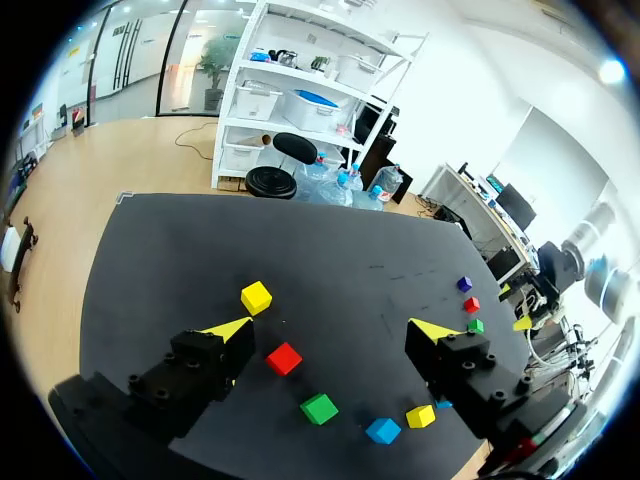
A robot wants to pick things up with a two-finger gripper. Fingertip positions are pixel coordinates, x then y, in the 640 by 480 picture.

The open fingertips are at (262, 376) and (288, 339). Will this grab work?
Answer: Yes

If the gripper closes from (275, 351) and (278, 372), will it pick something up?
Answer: No

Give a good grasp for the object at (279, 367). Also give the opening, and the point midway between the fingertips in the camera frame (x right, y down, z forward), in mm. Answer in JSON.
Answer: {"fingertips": [[267, 347], [296, 375]], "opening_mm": 52, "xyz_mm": [-61, 147, 230]}

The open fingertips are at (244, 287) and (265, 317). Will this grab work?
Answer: Yes

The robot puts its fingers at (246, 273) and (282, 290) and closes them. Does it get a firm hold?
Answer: No

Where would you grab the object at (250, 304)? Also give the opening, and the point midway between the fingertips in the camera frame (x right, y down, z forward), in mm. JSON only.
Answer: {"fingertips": [[236, 293], [274, 310]], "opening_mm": 58, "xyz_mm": [-102, 80, 270]}

